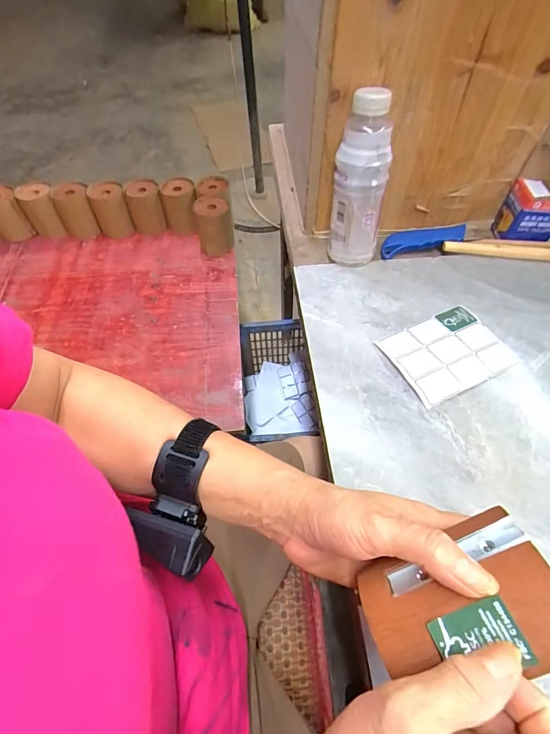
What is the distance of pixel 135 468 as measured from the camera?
27.2 cm

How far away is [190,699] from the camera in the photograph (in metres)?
0.26

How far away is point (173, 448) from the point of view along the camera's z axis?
0.905ft

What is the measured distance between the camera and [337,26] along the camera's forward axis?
38.0cm

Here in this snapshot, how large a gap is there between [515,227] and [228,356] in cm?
51.9

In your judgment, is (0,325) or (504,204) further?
(504,204)

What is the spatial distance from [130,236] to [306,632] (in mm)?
923

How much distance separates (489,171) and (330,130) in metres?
0.23

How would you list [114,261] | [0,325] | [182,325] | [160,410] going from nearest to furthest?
[0,325]
[160,410]
[182,325]
[114,261]

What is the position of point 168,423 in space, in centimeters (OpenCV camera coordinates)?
(-8.1, 4.3, 29.0)

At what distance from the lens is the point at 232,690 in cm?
29.2

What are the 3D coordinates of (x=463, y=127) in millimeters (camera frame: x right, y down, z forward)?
(233, -296, 469)

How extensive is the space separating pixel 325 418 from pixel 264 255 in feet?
4.26

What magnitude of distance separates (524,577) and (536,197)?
20.06 inches

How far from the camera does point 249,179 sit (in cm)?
189.1

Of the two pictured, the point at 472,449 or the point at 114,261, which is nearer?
the point at 472,449

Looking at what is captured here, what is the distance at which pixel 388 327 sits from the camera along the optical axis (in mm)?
475

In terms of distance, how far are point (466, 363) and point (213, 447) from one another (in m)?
0.31

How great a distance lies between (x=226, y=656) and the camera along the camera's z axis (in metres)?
0.30

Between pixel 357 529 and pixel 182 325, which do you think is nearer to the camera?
pixel 357 529

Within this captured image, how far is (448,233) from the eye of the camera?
554 millimetres

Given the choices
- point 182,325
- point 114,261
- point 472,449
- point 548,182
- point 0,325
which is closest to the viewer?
point 0,325

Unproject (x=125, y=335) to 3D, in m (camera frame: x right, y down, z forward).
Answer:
(-0.315, -0.066, 0.802)
